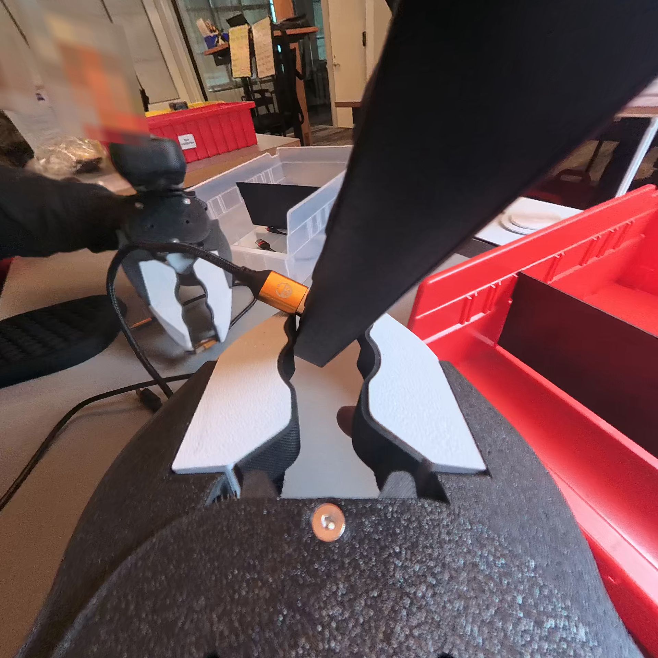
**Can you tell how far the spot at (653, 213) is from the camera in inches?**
10.0 inches

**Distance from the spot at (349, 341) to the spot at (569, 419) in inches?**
8.0 inches

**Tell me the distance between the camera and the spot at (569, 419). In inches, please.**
7.9 inches

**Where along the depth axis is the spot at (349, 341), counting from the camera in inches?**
4.1 inches

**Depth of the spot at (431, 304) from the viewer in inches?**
7.3 inches

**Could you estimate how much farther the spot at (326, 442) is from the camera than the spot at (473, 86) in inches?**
7.1 inches

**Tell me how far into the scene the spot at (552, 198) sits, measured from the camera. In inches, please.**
55.3 inches

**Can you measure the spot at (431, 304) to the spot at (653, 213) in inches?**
10.1 inches

